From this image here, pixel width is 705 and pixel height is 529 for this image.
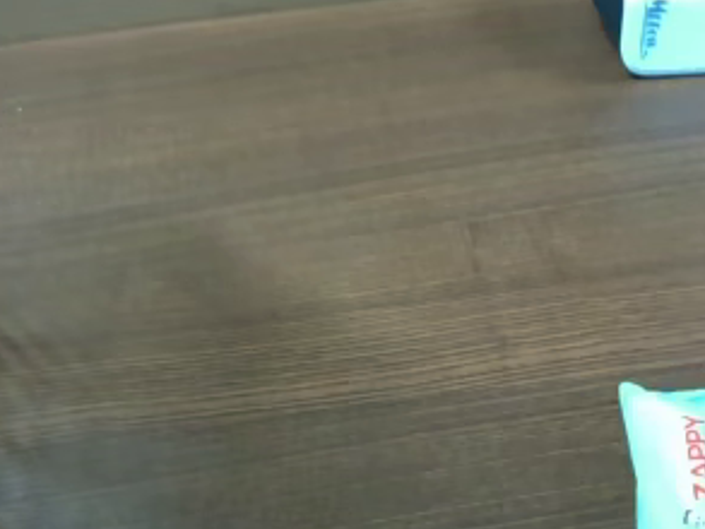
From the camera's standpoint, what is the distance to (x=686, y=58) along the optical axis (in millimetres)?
457

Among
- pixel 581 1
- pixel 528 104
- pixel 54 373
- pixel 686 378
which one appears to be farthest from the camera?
pixel 581 1

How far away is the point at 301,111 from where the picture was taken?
0.47 metres

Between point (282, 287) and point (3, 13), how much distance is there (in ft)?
1.21

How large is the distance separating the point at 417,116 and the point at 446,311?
162mm

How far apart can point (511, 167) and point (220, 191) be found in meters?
0.15

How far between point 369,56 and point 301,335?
25.5 centimetres

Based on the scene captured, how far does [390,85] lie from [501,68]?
71 millimetres

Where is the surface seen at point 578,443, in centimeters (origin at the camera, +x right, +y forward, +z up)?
(8.0, 27.6, -6.3)

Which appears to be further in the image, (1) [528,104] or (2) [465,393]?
(1) [528,104]

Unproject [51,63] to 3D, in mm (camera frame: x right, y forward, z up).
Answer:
(-210, 542, 141)

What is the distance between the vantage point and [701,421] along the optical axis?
24.3 centimetres

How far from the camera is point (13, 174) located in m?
0.44

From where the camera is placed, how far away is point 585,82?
0.47 metres

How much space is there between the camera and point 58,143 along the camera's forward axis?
1.513 ft

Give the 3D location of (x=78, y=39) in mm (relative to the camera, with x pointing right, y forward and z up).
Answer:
(-202, 571, 166)

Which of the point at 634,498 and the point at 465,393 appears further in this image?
the point at 465,393

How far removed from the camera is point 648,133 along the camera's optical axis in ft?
1.38

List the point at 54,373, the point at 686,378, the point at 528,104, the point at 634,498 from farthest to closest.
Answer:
the point at 528,104
the point at 54,373
the point at 686,378
the point at 634,498

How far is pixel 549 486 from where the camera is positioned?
264mm

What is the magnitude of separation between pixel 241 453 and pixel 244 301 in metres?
0.08

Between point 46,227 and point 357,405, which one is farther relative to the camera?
point 46,227

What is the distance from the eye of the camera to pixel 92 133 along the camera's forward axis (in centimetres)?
46.6
